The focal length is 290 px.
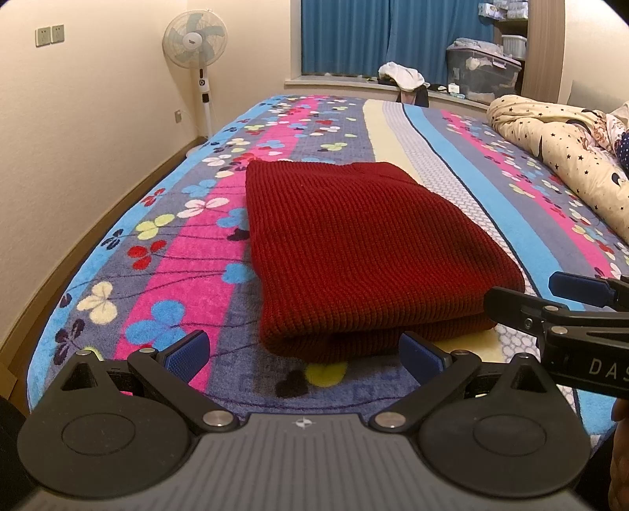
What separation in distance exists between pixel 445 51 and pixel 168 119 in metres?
2.408

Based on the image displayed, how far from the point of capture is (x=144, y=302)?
0.289 m

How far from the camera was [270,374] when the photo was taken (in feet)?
0.783

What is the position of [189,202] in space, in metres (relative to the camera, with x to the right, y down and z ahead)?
(-0.199, -0.102, 0.467)

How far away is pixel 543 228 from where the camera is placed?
0.441 meters

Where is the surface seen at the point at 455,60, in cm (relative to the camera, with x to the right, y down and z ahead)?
(127.4, -172.3, 182.2)

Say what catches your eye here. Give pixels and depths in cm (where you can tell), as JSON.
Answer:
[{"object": "rolled cream star-print quilt", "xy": [558, 157]}, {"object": "dark red knitted garment", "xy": [354, 251], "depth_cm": 24.3}, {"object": "standing fan", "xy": [196, 51], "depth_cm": 145.4}, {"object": "patterned bedspread", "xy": [165, 251], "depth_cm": 36.1}, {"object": "plastic storage box", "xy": [483, 70], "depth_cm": 158.2}]

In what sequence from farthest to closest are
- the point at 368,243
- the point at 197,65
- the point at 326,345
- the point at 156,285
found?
the point at 197,65 → the point at 156,285 → the point at 368,243 → the point at 326,345

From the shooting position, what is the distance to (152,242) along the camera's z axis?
37.7 cm

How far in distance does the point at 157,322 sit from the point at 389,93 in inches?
84.95

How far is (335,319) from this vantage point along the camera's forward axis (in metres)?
0.203

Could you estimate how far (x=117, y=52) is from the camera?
100.9cm

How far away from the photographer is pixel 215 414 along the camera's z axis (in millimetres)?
60

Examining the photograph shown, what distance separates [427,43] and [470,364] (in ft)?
9.564

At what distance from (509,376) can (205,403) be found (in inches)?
3.42

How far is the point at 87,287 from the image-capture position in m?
0.302

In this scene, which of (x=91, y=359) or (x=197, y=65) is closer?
(x=91, y=359)

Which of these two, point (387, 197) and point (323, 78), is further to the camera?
point (323, 78)
